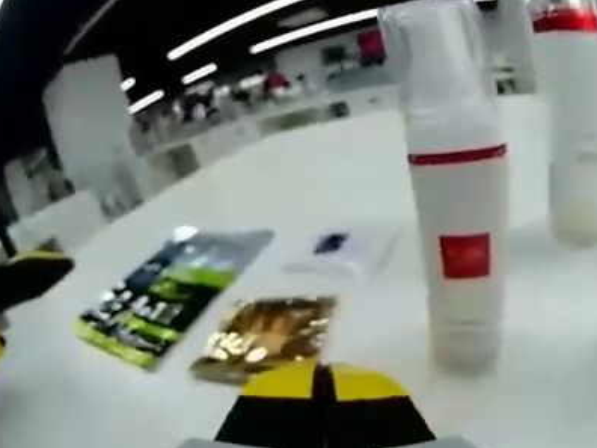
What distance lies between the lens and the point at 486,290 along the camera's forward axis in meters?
0.084

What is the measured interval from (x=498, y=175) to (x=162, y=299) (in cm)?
22.8

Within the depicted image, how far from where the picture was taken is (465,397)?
9.3 cm

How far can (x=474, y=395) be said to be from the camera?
9.2 cm

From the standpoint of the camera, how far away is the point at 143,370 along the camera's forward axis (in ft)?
0.514

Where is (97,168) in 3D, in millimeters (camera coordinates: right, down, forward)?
(-2609, -709, 3503)

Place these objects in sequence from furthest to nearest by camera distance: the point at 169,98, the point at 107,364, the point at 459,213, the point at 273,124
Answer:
the point at 169,98 > the point at 273,124 > the point at 107,364 > the point at 459,213

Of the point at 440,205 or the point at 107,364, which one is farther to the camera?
the point at 107,364

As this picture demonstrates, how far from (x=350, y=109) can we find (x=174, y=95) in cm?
334.5

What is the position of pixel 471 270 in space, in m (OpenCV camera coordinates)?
(0.050, 0.014, 0.083)

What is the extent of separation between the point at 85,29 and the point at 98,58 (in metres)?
0.721

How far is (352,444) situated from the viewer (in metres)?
0.063

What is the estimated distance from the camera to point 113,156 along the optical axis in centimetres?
363.9

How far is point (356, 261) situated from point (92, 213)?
198.0cm

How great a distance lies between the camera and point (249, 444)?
62mm

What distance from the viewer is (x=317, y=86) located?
4.848 metres

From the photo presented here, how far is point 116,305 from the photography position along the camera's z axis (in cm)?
23.1

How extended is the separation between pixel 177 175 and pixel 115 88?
1860 mm

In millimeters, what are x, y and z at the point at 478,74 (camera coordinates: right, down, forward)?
(44, -38, 65)

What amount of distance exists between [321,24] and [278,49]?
0.806 m

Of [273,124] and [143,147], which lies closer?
[273,124]

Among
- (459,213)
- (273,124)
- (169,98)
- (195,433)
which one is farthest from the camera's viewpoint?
(169,98)
